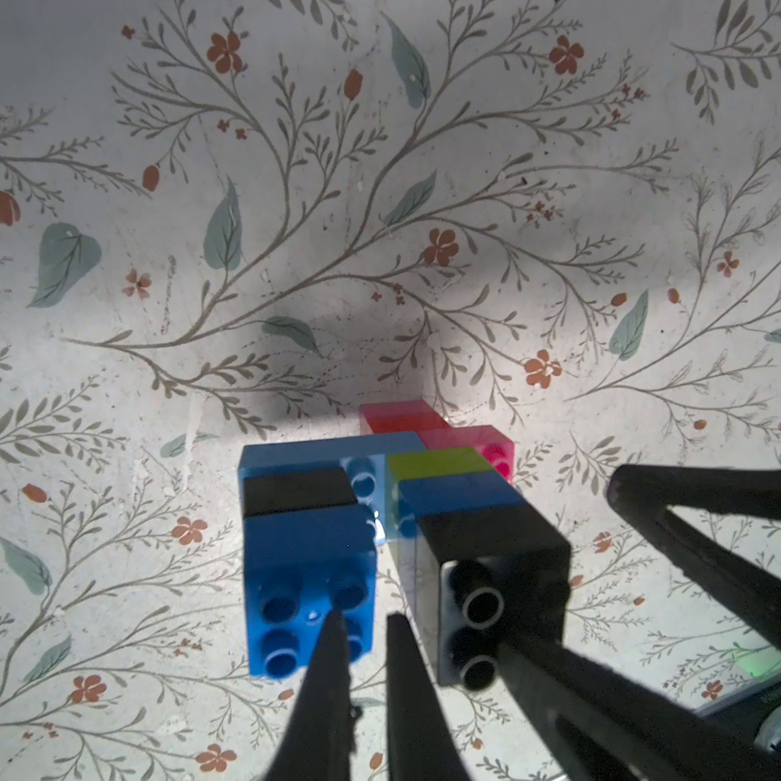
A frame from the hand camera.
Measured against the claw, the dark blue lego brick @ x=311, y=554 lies left.
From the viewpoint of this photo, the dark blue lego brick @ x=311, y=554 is ten centimetres away.
